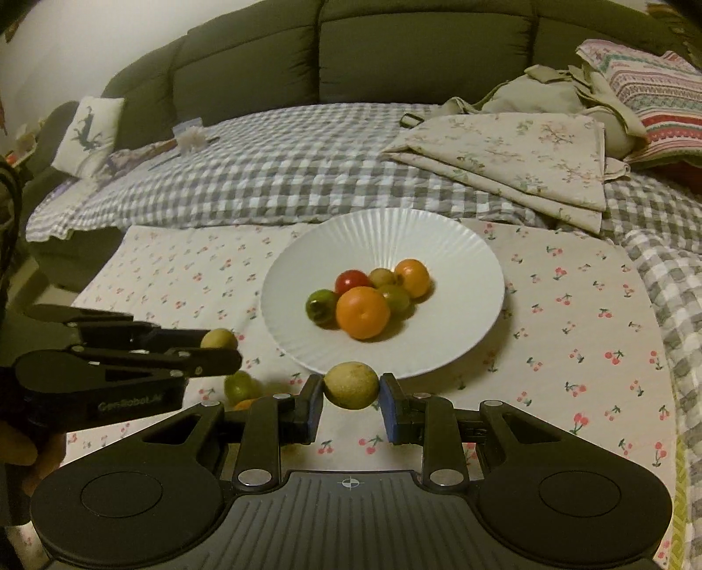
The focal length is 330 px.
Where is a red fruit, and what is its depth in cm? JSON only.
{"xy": [352, 281], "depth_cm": 28.6}
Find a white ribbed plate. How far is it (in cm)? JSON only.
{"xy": [373, 223], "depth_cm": 35.0}
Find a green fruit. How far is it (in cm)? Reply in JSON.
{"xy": [238, 386], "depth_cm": 24.6}
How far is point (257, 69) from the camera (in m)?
0.773
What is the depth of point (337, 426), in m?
0.232
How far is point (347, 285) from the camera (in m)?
0.286
